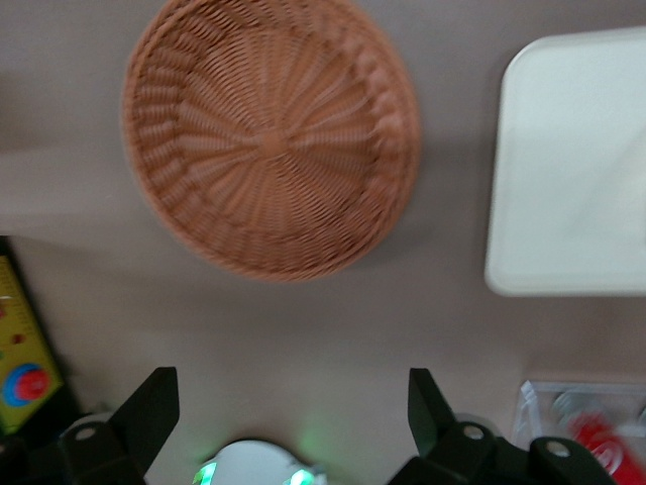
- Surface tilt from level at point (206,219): 55°
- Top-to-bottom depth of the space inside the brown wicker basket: 0.05 m
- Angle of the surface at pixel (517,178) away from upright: 89°
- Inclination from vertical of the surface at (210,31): 31°
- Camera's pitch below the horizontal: 64°
